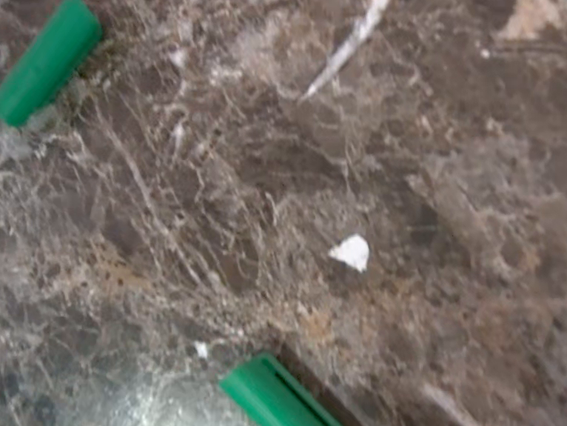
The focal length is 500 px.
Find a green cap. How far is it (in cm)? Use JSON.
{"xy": [69, 35], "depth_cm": 14.7}
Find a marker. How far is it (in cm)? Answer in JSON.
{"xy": [262, 387], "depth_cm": 13.1}
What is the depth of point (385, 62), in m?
0.137
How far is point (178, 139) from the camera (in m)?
0.150
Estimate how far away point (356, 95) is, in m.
0.139
